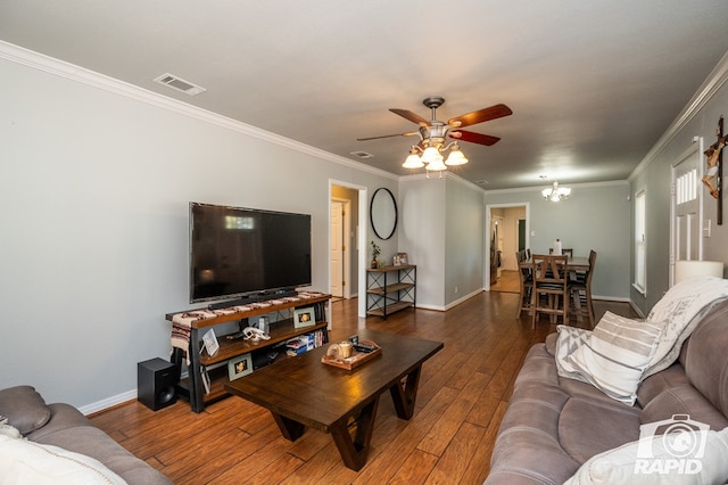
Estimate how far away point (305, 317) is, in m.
3.59
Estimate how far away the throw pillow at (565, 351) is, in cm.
218.6
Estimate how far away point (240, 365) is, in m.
2.93
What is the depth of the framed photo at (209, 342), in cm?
277.3
